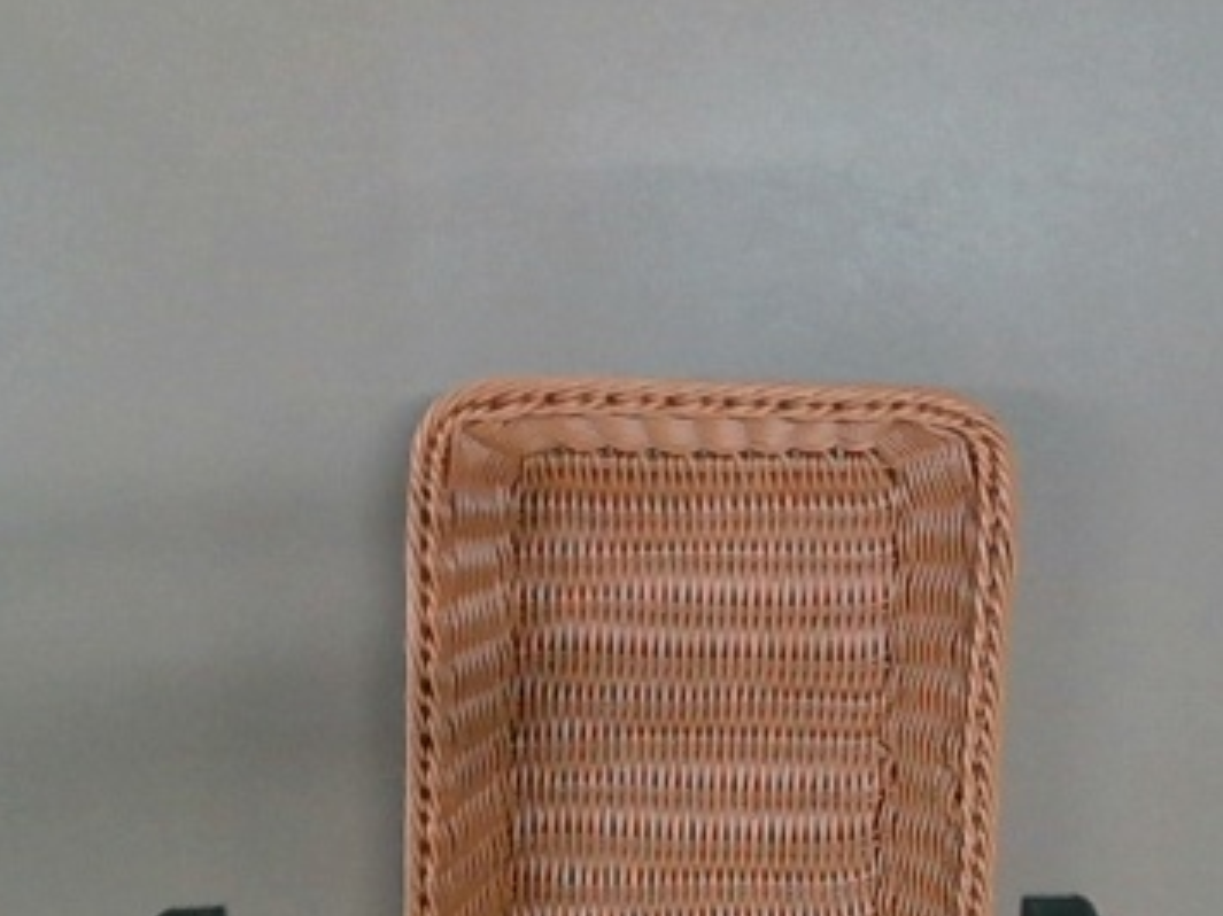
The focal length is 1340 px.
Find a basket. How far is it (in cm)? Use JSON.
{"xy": [714, 607], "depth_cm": 59.8}
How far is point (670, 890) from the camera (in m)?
0.61
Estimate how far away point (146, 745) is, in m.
0.60
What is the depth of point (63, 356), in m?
0.58
